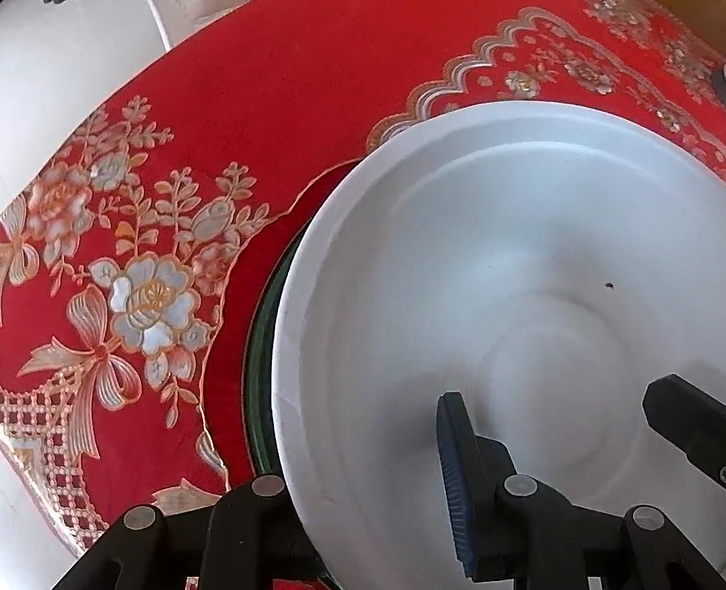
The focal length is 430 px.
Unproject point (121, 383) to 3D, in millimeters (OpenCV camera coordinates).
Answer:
(-117, 41, 180)

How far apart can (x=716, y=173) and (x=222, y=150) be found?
398mm

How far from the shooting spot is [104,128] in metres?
0.228

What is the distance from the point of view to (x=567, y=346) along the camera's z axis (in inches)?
5.23

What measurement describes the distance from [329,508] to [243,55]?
28.8 centimetres

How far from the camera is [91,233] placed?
8.02 inches

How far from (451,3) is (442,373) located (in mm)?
332

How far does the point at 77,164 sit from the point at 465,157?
239 millimetres

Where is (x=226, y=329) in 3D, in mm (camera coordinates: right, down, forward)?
(-49, 12, 147)

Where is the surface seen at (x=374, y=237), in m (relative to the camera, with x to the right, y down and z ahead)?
(0.003, -0.013, 0.100)

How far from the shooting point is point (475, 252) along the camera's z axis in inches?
4.93

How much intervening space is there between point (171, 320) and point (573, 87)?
323 millimetres

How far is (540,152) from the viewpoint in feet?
0.361

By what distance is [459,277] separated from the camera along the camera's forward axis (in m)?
0.126

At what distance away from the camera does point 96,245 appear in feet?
0.662

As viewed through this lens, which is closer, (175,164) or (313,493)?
(313,493)

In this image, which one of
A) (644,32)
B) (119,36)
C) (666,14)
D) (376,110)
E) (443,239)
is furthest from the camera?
(119,36)

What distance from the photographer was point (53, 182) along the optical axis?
8.32 inches

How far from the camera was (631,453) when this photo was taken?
121 millimetres

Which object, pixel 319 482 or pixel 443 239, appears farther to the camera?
pixel 443 239

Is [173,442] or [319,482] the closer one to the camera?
[319,482]

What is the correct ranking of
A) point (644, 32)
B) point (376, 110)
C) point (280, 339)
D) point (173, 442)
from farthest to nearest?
point (644, 32), point (376, 110), point (173, 442), point (280, 339)

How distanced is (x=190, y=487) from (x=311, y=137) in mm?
195
